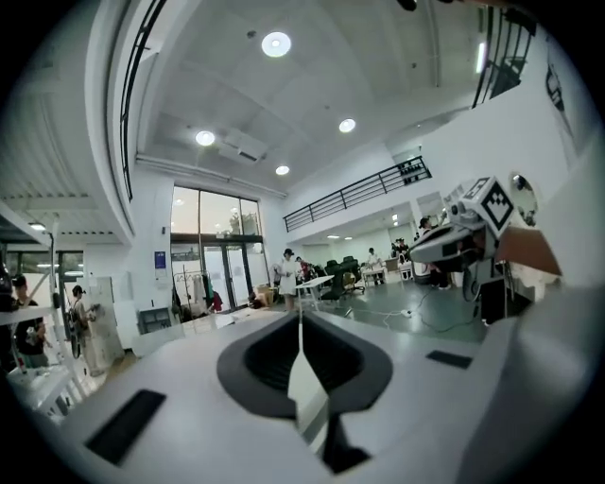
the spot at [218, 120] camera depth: 3.2 meters.
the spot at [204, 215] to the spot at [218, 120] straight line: 3.1 meters.
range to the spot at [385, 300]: 2.8 meters.
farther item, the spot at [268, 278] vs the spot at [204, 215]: The spot at [268, 278].
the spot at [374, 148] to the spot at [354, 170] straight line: 1.1 meters.
